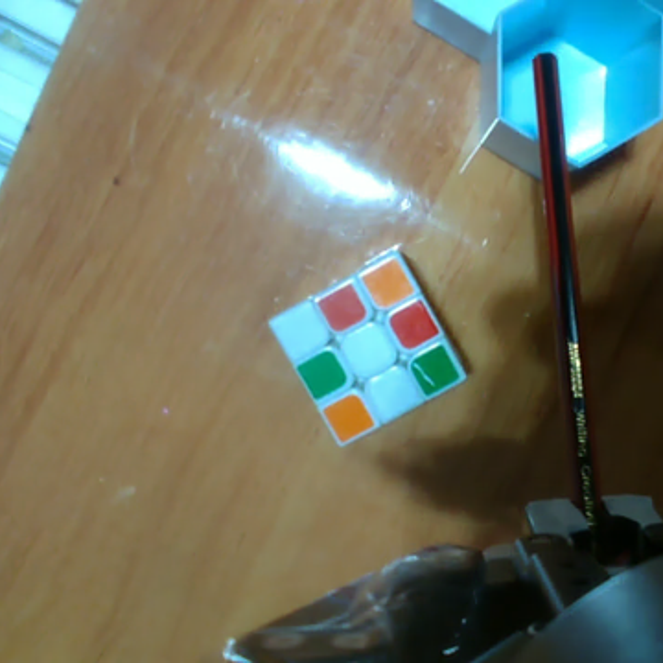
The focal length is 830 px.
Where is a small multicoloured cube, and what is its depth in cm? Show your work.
Position in the image: (363, 339)
Opposite edges: (305, 385), (432, 312)
Apparent span = √((432 - 305)² + (385 - 312)²) = 146 px
Actual span ≈ 5.4 cm
Distance = focal length × actual span / apparent span = 830 × 5.4 / 146 = 30.7 cm
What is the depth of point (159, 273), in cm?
35.6
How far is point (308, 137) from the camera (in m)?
0.35
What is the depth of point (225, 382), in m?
0.36
